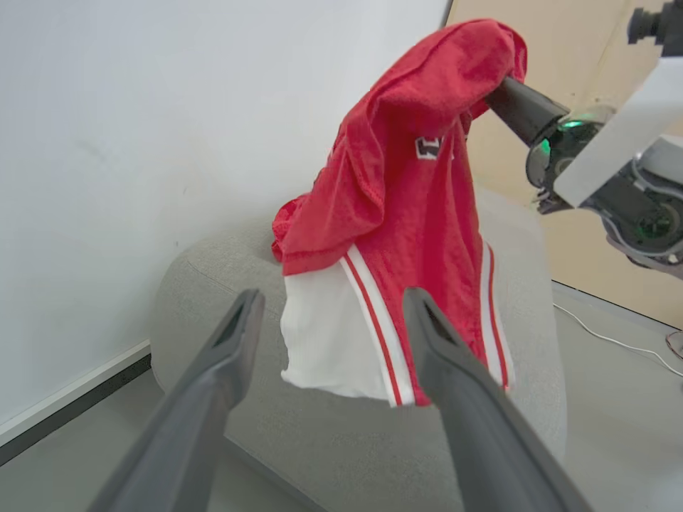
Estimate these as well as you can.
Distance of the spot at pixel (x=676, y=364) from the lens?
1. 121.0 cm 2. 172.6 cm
1
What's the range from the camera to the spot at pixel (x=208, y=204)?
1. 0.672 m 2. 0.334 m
1
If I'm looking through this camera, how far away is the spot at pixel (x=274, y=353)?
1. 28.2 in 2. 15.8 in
2
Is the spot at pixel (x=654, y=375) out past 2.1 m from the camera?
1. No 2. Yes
1
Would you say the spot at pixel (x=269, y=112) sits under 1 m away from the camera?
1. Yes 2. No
1
